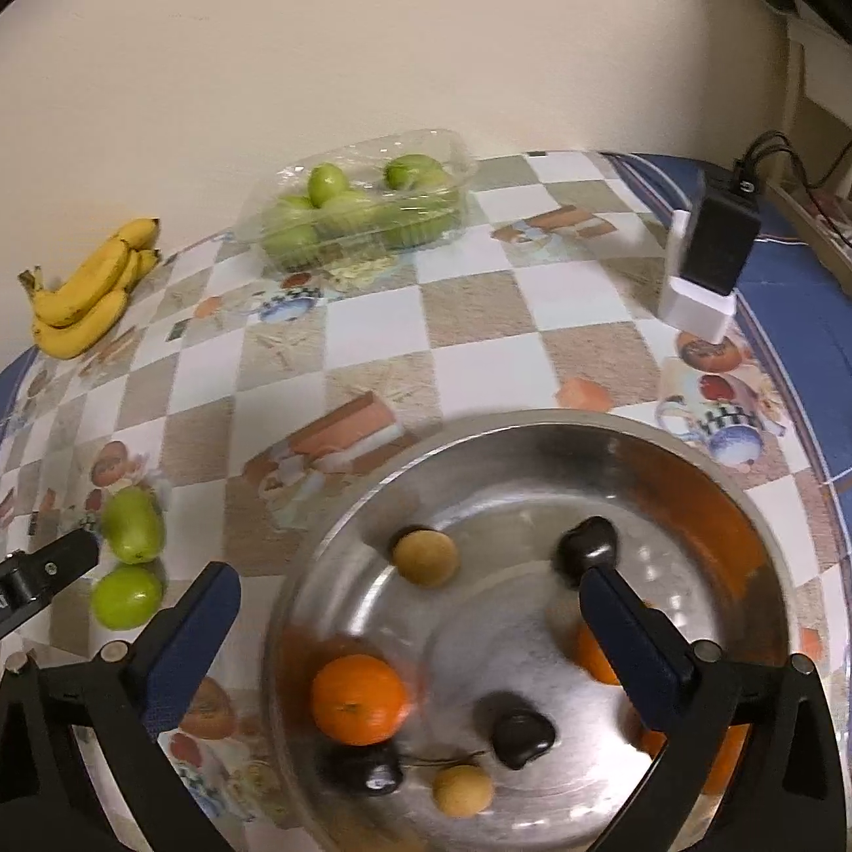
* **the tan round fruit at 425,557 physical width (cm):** 3
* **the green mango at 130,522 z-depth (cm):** 19
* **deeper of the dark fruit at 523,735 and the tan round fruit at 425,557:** tan round fruit
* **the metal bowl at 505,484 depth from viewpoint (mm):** 183
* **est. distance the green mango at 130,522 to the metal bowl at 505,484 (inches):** 8
